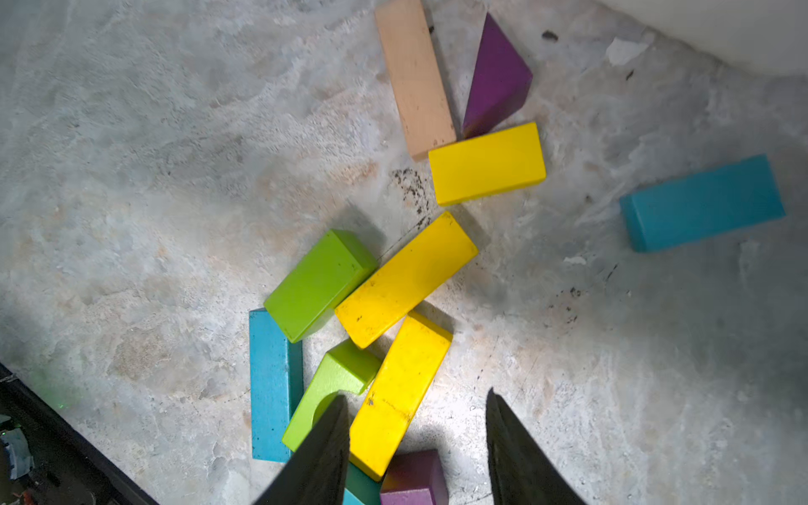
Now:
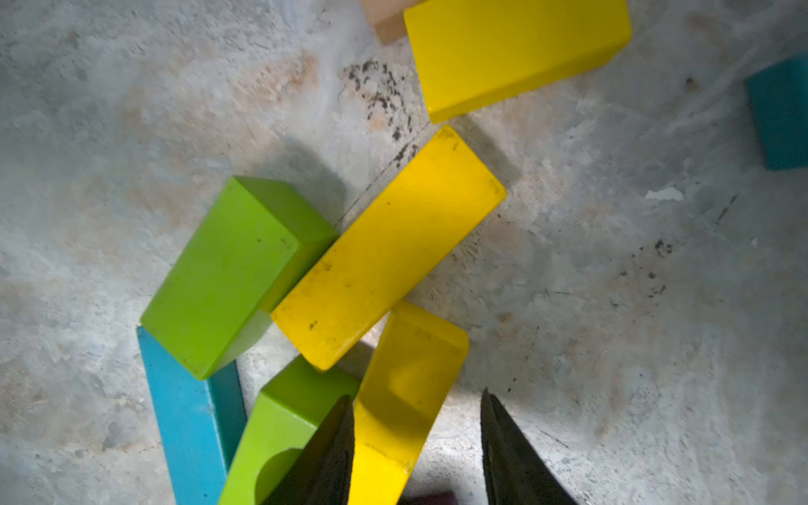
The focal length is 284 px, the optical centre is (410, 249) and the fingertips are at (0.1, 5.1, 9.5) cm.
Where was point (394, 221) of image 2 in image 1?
[413, 261]
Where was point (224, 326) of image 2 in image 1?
[311, 312]
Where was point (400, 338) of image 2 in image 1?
[411, 333]
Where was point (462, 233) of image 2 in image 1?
[452, 272]
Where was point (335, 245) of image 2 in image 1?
[378, 271]
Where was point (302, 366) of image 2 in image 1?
[349, 344]
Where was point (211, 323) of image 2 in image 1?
[303, 309]
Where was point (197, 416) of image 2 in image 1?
[277, 372]
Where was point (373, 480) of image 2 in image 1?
[385, 426]
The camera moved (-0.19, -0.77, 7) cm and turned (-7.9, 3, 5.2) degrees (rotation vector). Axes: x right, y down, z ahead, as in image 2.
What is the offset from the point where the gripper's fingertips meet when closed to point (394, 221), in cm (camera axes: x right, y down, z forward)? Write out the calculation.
Match in image 1: (413, 261)
Lens distortion: small
With the camera's turn undone = (413, 261) rotated by (7.9, -3, -5.2) degrees = (397, 222)
Parallax in x = 397 - 394 = 3 px, too small to triangulate
Estimated depth ≈ 9.5 cm
Right of the camera = (x - centre x) * depth / focal length = (394 - 410) * 9.5 / 284 = -0.5 cm
Down from the camera = (y - centre y) * depth / focal length = (221 - 249) * 9.5 / 284 = -0.9 cm
Offset = (right, down, depth) - fingertips = (-0.5, -0.9, 9.5) - (0.1, 5.1, 9.5) = (-0.6, -6.0, 0.0) cm
Between the fingers? no
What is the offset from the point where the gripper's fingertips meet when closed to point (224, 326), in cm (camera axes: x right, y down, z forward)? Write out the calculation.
Match in image 1: (311, 312)
Lens distortion: small
With the camera's turn undone = (311, 312) rotated by (7.9, -3, -5.2) degrees = (301, 282)
Parallax in x = 301 - 224 = 77 px
Pixels from centre = 301 - 410 = -109 px
Depth = (focal length * move right - pixels from centre * move ahead) / parallax = (284 * (-0.19) - (-109) * 7) / 77 = (-53.96 - (-763)) / 77 = 709.04 / 77 = 9.2 cm
Right of the camera ≈ -6.0 cm
Down from the camera ≈ 2.3 cm
Offset = (right, down, depth) - fingertips = (-6.0, 2.3, 9.2) - (0.1, 5.1, 9.5) = (-6.1, -2.8, -0.3) cm
Between the fingers? no
